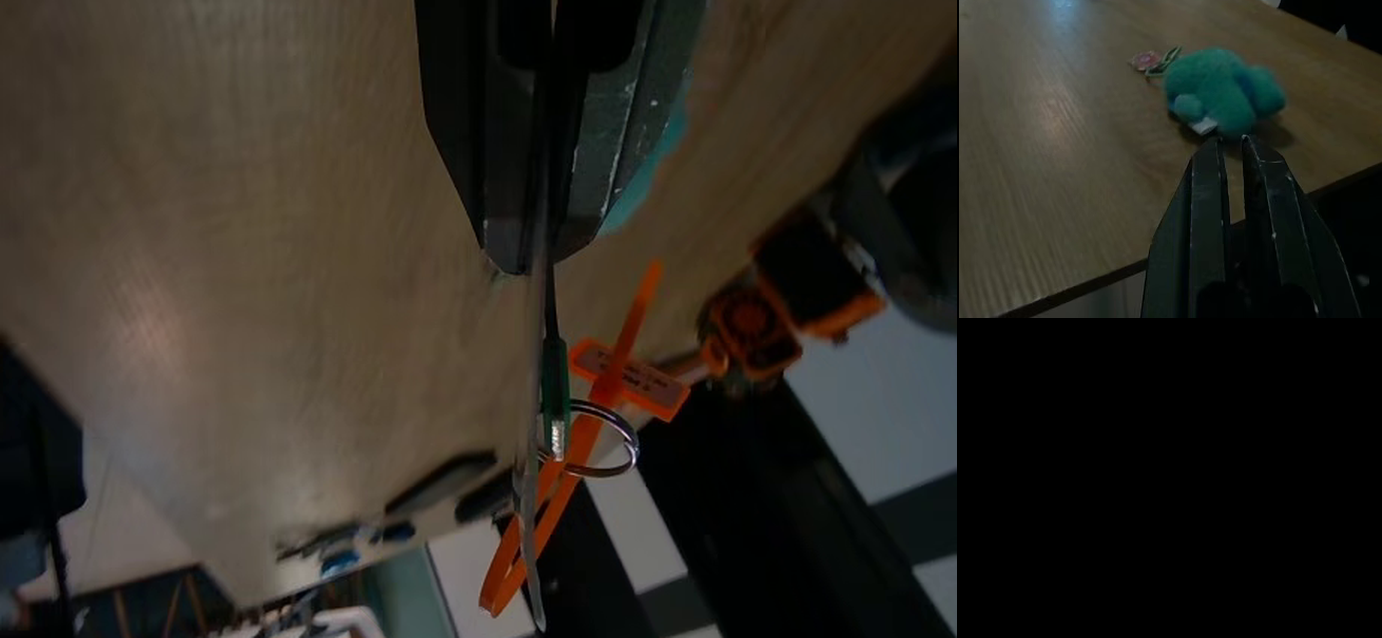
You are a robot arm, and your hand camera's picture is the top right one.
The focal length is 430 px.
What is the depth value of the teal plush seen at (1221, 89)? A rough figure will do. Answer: about 32 cm
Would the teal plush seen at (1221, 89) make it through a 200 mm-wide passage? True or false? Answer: true
